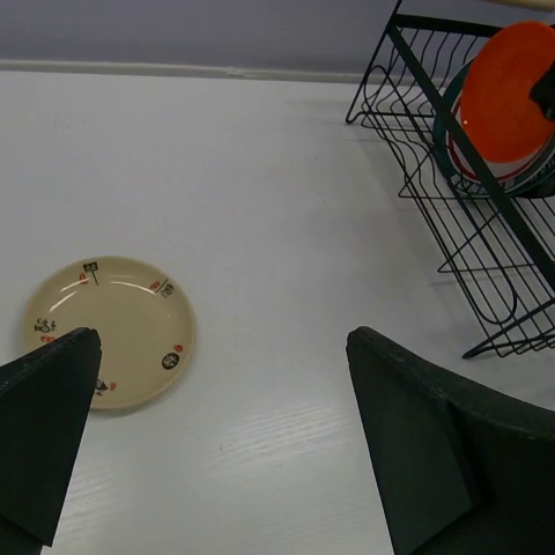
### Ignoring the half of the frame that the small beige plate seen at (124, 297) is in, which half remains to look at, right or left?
right

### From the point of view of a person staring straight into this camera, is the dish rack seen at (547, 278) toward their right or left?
left

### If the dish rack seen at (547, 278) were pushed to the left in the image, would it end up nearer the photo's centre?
yes

